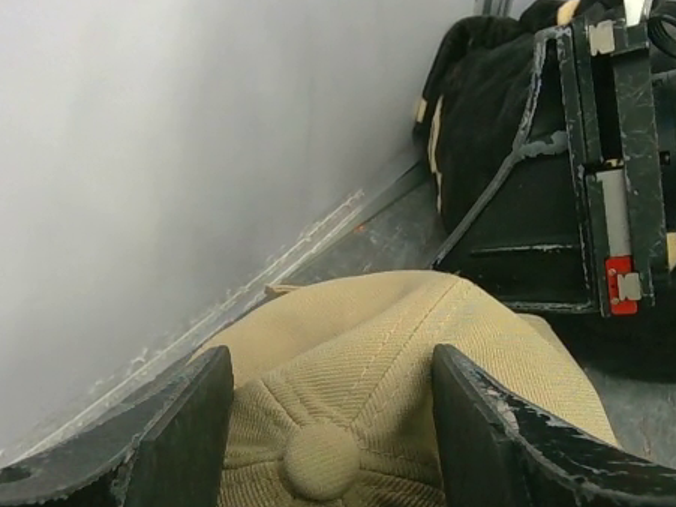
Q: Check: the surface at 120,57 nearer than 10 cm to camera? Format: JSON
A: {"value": false}
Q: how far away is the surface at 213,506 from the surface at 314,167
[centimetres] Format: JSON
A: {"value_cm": 43.9}
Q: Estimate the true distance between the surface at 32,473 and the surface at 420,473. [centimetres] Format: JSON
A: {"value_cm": 8.3}
